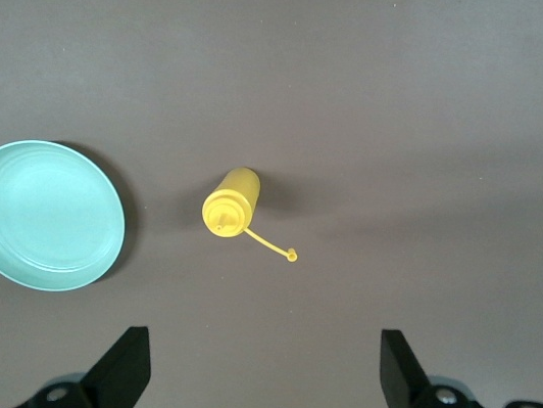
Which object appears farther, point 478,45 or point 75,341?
point 75,341

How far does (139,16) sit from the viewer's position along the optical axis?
0.464m

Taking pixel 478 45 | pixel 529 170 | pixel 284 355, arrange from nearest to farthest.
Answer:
pixel 478 45
pixel 529 170
pixel 284 355

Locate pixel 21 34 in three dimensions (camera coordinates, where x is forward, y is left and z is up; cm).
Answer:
(47.4, 29.4, 20.0)

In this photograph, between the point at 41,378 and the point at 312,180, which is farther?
the point at 41,378

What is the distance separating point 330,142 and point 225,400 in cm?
41.3

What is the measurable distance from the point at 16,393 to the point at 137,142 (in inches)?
16.71

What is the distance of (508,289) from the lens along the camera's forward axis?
54.3 cm

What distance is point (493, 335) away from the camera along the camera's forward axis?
0.563 metres

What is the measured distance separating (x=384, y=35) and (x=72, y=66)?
14.80 inches

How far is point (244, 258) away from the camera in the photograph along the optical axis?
0.541 metres

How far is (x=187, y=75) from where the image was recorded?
48.0 centimetres

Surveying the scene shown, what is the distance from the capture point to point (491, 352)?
22.44 inches

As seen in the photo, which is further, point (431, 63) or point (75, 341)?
point (75, 341)

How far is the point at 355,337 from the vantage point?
0.569m

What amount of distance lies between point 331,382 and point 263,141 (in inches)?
14.62

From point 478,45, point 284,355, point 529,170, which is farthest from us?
point 284,355

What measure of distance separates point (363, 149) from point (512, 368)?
1.344 feet

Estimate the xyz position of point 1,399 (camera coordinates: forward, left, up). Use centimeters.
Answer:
(61.2, 39.8, -28.8)

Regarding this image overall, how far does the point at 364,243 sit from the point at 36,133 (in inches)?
17.48

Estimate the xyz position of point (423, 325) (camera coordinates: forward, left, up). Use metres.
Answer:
(0.561, -0.219, -0.176)

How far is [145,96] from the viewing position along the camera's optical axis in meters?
0.488

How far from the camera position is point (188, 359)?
0.586 meters
